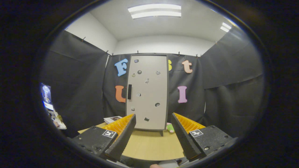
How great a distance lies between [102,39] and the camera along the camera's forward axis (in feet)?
4.35

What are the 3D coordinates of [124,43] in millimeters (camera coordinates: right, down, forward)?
(-864, -1473, 1904)

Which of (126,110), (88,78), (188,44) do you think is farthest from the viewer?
(188,44)

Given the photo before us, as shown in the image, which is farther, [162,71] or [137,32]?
[137,32]

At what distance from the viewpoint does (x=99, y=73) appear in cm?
114.5

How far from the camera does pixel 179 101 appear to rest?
3.656ft

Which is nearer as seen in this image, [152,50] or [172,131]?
[172,131]

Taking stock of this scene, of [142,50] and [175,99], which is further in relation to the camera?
[142,50]

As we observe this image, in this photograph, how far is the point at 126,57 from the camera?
138.6 centimetres

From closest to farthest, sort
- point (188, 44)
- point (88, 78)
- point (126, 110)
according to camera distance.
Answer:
point (126, 110)
point (88, 78)
point (188, 44)

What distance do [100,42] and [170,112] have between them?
2.46m

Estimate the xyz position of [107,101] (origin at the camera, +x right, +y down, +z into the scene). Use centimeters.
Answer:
(-81.0, 36.1, 119.3)

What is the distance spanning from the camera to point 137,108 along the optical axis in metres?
0.62

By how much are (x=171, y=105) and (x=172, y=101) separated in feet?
0.26

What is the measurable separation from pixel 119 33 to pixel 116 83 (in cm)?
190.5

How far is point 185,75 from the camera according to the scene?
1.17 metres

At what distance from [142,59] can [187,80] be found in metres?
0.84

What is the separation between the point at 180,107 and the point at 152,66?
34.61 inches

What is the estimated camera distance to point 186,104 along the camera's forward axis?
3.573ft

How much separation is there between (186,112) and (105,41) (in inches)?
108.15

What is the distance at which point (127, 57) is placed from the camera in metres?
1.38

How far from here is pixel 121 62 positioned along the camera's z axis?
1.36 metres

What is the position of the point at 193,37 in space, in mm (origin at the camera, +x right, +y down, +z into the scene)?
(1301, -1669, 1574)
